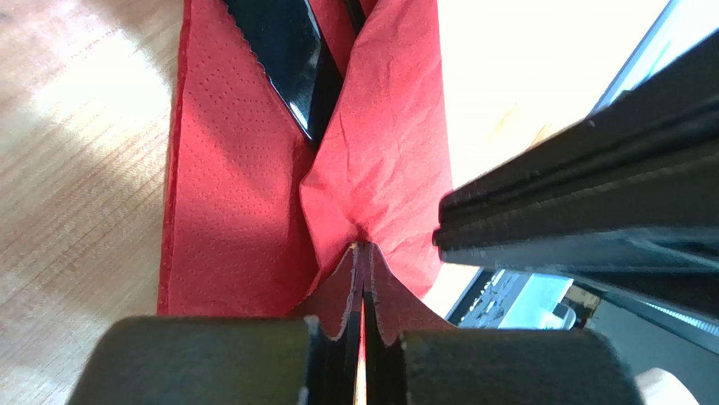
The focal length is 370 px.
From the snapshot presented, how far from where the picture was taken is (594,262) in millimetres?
70

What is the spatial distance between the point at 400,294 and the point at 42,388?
8.7 centimetres

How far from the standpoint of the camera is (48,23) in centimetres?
6.1

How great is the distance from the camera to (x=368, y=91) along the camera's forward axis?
4.30 inches

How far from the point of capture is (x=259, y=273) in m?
0.12

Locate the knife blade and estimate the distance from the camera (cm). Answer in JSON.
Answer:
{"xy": [287, 59], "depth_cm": 9.2}

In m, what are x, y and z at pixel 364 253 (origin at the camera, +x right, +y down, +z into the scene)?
(0.000, 0.017, 0.128)

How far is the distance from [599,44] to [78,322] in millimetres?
364

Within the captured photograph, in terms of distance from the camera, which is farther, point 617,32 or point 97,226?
point 617,32

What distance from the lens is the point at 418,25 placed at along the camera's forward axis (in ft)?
0.35

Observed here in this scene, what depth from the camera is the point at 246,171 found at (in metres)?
0.10

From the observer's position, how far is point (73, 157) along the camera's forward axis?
7.1 centimetres

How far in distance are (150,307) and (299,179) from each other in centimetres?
5.4

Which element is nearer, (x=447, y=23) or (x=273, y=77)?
(x=273, y=77)

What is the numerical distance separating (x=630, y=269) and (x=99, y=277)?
0.12 metres

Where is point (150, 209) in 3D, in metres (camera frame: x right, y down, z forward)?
(-0.051, 0.001, 0.086)

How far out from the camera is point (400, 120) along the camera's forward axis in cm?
12.0

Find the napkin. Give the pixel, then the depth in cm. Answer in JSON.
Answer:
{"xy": [236, 185], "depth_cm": 9.9}

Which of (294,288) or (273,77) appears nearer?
(273,77)
